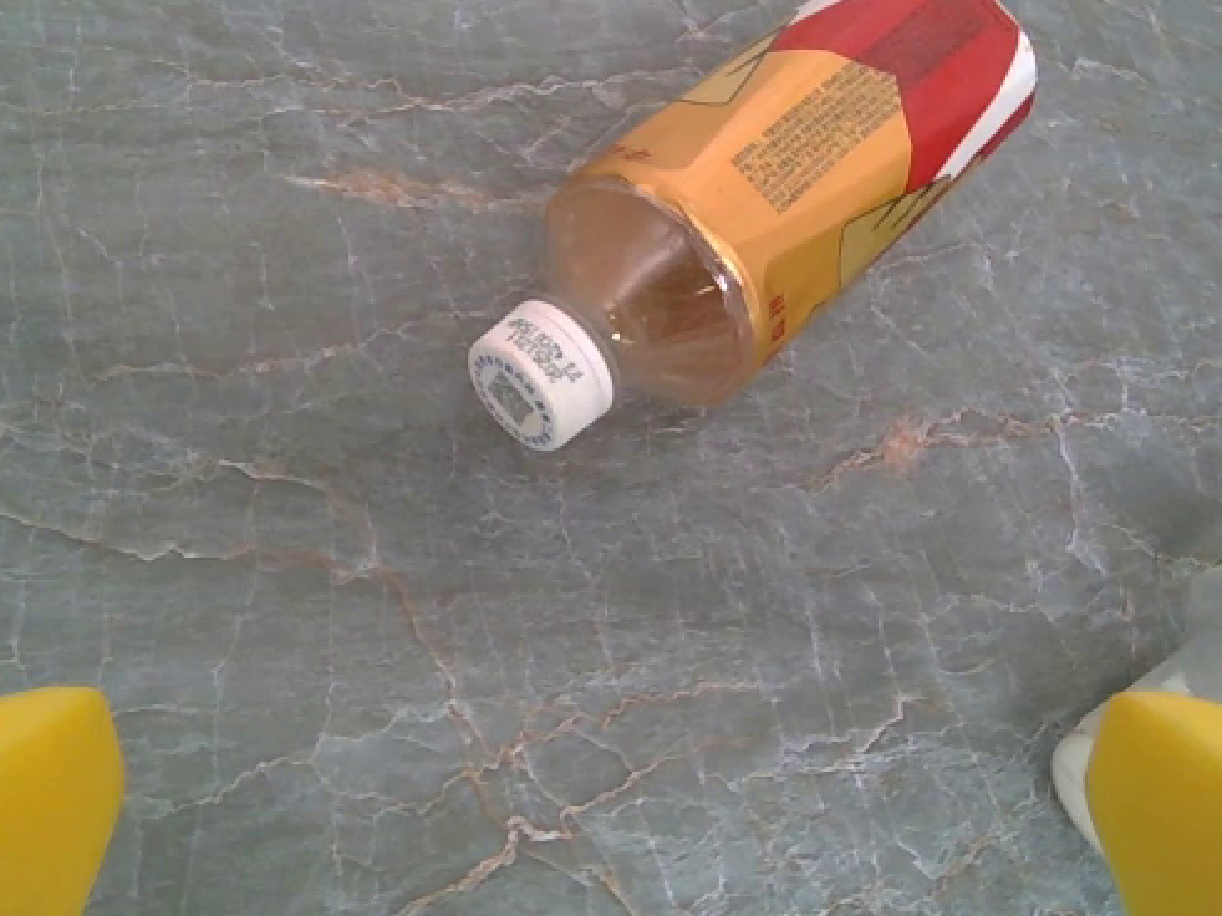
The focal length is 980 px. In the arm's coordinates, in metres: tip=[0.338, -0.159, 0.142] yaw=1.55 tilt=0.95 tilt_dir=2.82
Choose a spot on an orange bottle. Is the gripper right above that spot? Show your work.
Orange bottle: at (802, 175)
Going straight down, the gripper lands at: (378, 793)
Gap right in the image ≈ 0.074 m
Gap up in the image ≈ 0.128 m
Image right, in the arm's axes = (cos(yaw), sin(yaw)) = (cos(1.55), sin(1.55)) = (0.021, 1.000)
Image up, in the arm's axes = (-sin(yaw), cos(yaw)) = (-1.000, 0.021)
Move = gap right × image right + gap up × image up = 0.074 × (0.021, 1.000) + 0.128 × (-1.000, 0.021) = (-0.126, 0.077) m
New position = tip + move = (0.338, -0.159) + (-0.126, 0.077) = (0.212, -0.082) m
Length of the move = √((-0.126)² + 0.077²) = 0.148 m
Lined up (within 0.02 m)? 0.148 ≥ 0.02, so no
